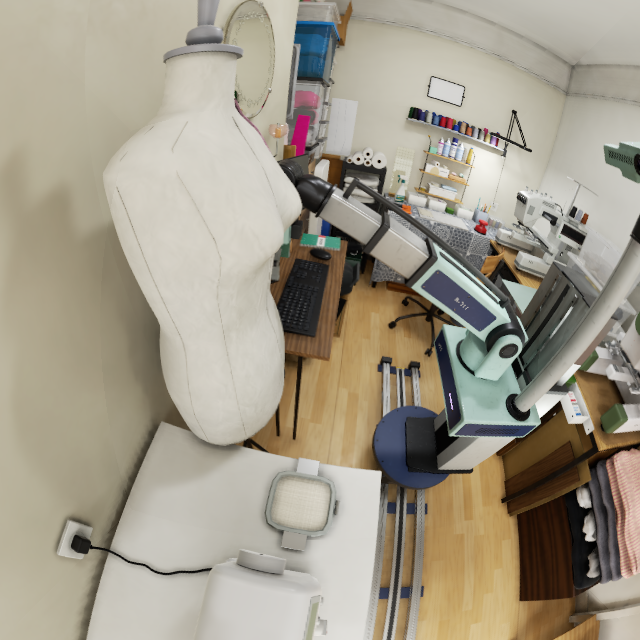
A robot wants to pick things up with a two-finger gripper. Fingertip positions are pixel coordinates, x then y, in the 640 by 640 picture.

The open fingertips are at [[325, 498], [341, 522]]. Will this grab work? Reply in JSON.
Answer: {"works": false, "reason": "slips"}

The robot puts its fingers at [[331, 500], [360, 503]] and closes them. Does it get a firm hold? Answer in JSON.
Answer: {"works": false, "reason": "finger_hits_object"}

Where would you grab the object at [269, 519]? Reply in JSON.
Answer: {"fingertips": [[322, 509], [343, 514]]}

